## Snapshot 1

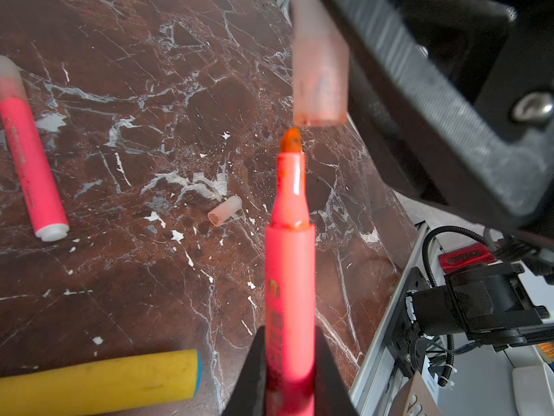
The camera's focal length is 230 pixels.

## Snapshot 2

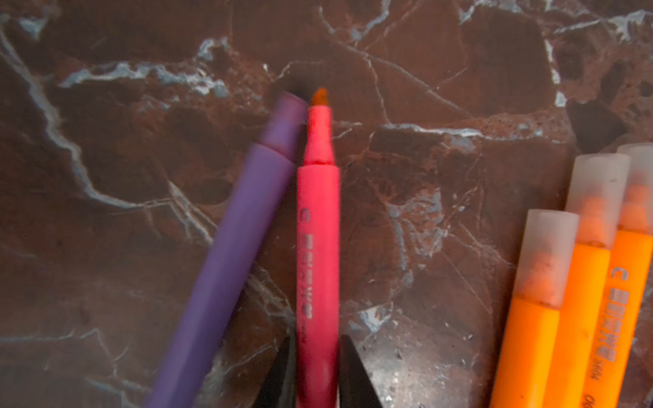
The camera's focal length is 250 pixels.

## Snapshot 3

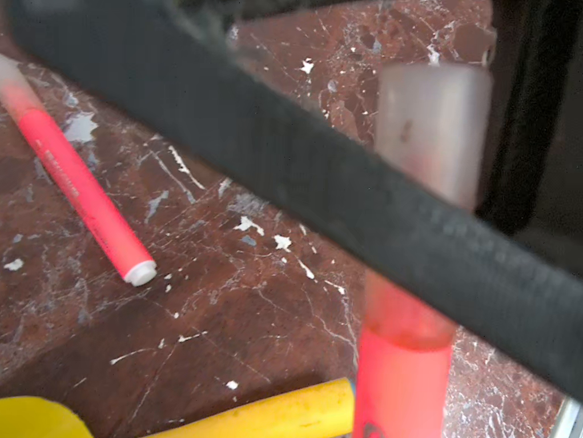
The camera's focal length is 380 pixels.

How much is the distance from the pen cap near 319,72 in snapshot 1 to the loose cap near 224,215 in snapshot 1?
191 millimeters
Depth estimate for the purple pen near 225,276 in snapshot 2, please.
81 millimeters
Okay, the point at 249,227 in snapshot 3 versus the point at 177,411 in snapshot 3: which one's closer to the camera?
The point at 177,411 in snapshot 3
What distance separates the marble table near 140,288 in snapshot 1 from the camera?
179 millimeters
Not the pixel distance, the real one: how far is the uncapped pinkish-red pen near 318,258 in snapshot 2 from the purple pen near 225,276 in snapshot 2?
31 millimeters
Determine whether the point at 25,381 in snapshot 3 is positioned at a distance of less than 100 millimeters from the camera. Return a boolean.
False
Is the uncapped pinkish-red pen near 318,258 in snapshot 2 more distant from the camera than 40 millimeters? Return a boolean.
True
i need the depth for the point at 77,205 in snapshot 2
84 millimeters
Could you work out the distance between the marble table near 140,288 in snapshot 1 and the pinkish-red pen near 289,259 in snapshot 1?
162 millimeters
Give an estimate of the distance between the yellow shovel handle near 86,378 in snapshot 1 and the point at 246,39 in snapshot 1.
491 millimeters
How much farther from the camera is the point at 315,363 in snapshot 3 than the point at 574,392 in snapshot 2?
121 millimeters
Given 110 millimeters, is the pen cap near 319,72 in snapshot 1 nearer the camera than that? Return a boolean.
True
